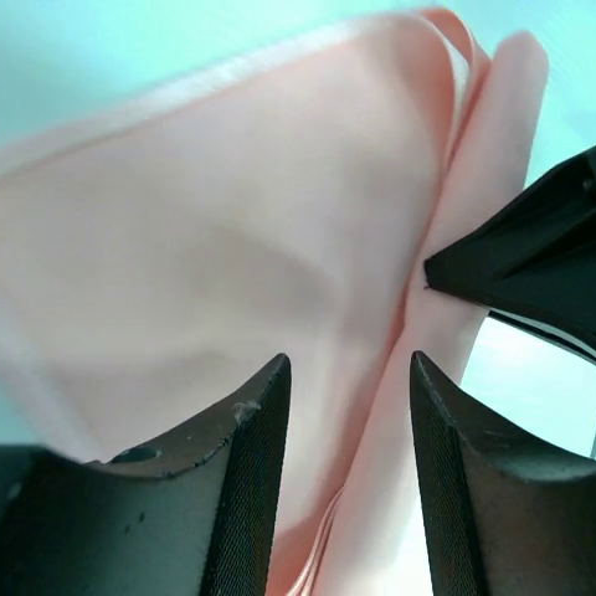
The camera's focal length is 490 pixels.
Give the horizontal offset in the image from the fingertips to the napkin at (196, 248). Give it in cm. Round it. left: 5
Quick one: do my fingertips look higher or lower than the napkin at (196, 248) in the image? Lower
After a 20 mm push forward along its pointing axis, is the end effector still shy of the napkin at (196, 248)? Yes
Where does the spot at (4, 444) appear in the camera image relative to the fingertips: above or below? Below
